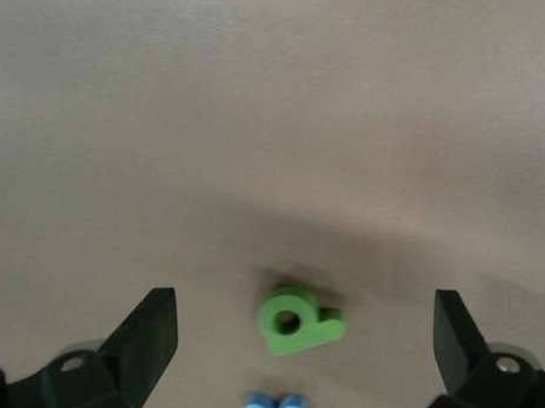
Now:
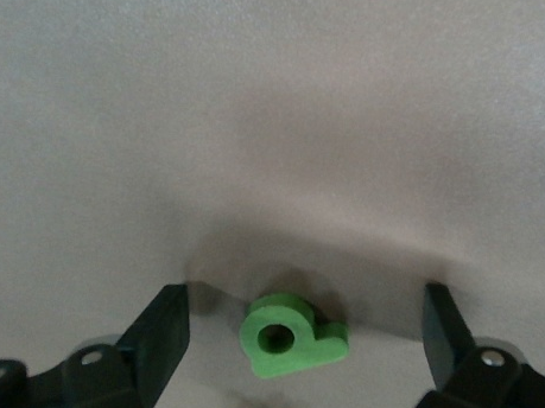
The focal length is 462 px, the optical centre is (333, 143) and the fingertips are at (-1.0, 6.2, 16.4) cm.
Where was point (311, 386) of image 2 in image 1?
[319, 363]
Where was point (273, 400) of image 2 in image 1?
[289, 375]
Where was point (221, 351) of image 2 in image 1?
[241, 333]
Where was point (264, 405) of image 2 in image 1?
[281, 380]
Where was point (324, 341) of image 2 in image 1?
[325, 324]
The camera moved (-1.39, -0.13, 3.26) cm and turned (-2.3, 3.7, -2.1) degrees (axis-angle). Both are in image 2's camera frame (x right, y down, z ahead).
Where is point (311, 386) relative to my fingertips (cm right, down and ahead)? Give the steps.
In image 1: (319, 363)
Lens distortion: small
Without the rotation = (319, 363) rotated by (2.3, -3.7, 2.1) degrees = (282, 340)
Shift in y = 340 - 386 = -46 px
Pixels from centre = 340 - 143 = 197 px
Depth = (focal length * move down - pixels from centre * move ahead) / shift = (462 * (-0.13) - 197 * 3.26) / (-46) = (-60.06 - 642.22) / (-46) = -702.28 / (-46) = 15.3 cm
Right of the camera = (x - centre x) * depth / focal length = (311 - 333) * 15.3 / 462 = -0.7 cm
Down from the camera = (y - centre y) * depth / focal length = (386 - 143) * 15.3 / 462 = 8.0 cm
From the fingertips = (right, down, depth) - fingertips = (-0.7, 8.0, 15.3) - (-1.0, 6.2, 16.4) = (0.3, 1.8, -1.1) cm
Between the fingers? maybe
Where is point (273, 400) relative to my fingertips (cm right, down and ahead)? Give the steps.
In image 1: (289, 375)
Lens distortion: small
Without the rotation = (289, 375) rotated by (2.3, -3.7, 2.1) degrees = (252, 352)
Shift in y = 352 - 400 = -48 px
Pixels from centre = 352 - 143 = 209 px
Depth = (focal length * move down - pixels from centre * move ahead) / shift = (462 * (-0.13) - 209 * 3.26) / (-48) = (-60.06 - 681.34) / (-48) = -741.4 / (-48) = 15.4 cm
Right of the camera = (x - centre x) * depth / focal length = (273 - 333) * 15.4 / 462 = -2.0 cm
Down from the camera = (y - centre y) * depth / focal length = (400 - 143) * 15.4 / 462 = 8.6 cm
From the fingertips = (right, down, depth) - fingertips = (-2.0, 8.6, 15.4) - (-1.0, 6.2, 16.4) = (-1.0, 2.4, -1.0) cm
Between the fingers? no
